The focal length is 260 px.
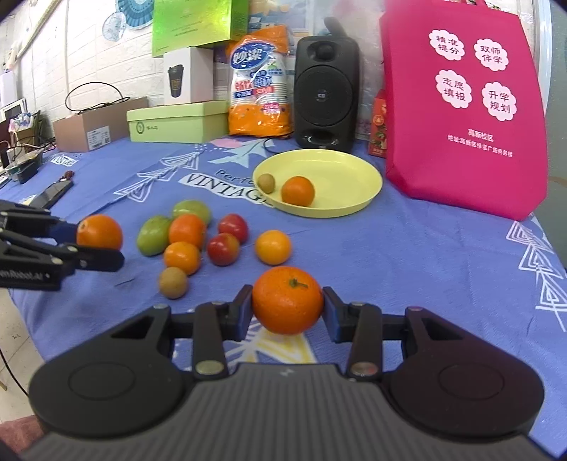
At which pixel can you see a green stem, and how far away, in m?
[294,283], 0.124 m

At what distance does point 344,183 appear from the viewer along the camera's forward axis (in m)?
0.383

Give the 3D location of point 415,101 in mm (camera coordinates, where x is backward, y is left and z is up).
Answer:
(-328, -196, 187)

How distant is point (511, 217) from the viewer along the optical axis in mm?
305

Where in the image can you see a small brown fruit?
[266,183]

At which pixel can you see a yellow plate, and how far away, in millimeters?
[349,174], 408 millimeters

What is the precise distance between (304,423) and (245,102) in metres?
0.602

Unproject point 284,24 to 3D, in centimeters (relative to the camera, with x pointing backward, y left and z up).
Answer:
(-49.4, 0.2, 48.2)

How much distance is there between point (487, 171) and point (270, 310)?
39.2 centimetres

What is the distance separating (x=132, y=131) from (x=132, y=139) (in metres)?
0.024

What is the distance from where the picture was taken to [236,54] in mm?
502

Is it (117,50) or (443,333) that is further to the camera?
(117,50)

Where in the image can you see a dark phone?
[53, 193]

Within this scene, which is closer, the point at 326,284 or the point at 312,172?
the point at 326,284

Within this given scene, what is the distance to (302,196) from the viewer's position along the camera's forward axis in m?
0.310

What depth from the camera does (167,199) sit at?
1.149 feet

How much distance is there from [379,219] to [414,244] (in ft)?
0.188

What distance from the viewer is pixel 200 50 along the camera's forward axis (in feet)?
1.724

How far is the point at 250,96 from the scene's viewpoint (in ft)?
1.758

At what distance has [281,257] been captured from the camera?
9.38 inches

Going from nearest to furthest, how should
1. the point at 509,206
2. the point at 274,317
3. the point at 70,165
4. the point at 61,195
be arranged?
1. the point at 274,317
2. the point at 509,206
3. the point at 61,195
4. the point at 70,165
